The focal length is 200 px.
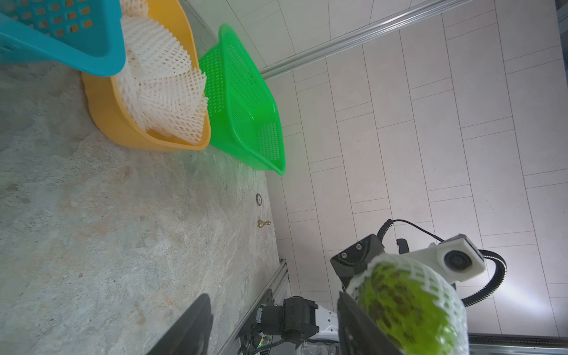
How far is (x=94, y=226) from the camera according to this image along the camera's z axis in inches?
8.65

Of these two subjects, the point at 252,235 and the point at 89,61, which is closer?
the point at 89,61

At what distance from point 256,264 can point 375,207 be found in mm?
458

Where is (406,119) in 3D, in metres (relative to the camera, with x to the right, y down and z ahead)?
(0.438, -0.211, 0.667)

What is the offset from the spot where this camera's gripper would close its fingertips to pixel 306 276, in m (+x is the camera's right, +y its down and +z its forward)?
(0.124, 0.289, 0.705)

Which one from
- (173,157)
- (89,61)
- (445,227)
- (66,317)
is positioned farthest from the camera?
(445,227)

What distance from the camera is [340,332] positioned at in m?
0.09

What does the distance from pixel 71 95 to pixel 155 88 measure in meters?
0.08

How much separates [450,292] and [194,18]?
0.65 m

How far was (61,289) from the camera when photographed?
0.612 ft

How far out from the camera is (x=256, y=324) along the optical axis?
0.49 metres

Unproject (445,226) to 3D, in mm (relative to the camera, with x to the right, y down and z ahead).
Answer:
(551, 121, 644)

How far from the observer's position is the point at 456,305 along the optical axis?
147mm

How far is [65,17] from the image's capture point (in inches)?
6.58

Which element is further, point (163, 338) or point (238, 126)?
point (238, 126)

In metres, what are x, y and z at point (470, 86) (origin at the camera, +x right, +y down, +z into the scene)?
(0.596, -0.286, 0.606)

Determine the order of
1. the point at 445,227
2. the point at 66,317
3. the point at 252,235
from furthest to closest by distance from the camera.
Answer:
the point at 445,227 → the point at 252,235 → the point at 66,317

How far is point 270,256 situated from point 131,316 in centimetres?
47.3

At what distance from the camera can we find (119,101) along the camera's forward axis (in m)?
0.20

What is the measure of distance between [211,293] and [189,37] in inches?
17.11

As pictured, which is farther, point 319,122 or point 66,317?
point 319,122

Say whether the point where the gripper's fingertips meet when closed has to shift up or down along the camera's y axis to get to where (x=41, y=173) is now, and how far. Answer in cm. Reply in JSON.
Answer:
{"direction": "up", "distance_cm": 6.2}

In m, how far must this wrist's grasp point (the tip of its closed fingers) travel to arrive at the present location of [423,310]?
0.12

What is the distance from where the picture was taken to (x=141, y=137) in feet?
0.74

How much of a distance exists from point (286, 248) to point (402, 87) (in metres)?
0.69

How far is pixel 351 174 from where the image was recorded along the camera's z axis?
2.401 feet

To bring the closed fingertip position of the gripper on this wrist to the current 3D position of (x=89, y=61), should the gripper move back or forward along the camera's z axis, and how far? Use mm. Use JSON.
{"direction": "forward", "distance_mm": 52}
